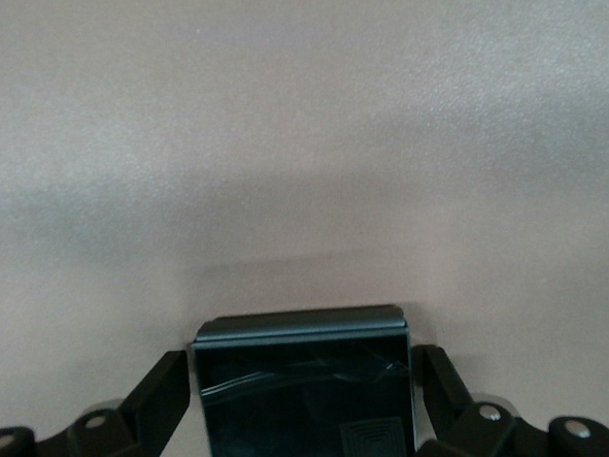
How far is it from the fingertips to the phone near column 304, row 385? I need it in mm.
32
